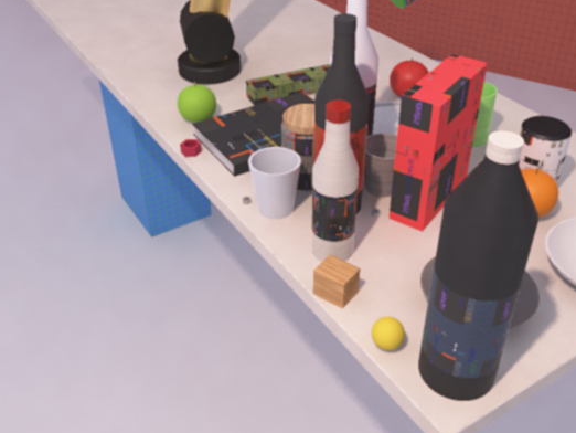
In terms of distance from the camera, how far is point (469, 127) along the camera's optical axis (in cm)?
98.5

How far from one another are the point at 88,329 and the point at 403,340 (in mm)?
1511

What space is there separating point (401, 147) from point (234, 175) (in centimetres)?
30.3

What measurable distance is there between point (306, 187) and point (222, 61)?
1.505 ft

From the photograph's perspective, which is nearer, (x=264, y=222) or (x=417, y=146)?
(x=417, y=146)

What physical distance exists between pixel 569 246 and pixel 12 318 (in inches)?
69.42

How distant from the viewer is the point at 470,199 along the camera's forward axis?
23.68 inches

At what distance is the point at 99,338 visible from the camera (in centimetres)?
204.3

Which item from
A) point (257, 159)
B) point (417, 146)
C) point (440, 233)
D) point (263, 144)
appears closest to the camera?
point (440, 233)

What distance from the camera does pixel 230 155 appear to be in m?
1.101

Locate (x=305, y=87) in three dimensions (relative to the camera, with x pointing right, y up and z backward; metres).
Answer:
(0.035, 0.257, -1.306)

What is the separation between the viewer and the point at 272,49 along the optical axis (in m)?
1.503

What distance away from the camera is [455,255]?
628 millimetres

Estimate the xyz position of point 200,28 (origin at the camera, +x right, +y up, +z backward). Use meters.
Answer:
(-0.173, 0.373, -1.291)

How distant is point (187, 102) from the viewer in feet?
3.906

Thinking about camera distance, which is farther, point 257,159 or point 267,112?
point 267,112

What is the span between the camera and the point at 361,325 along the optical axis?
82.7cm
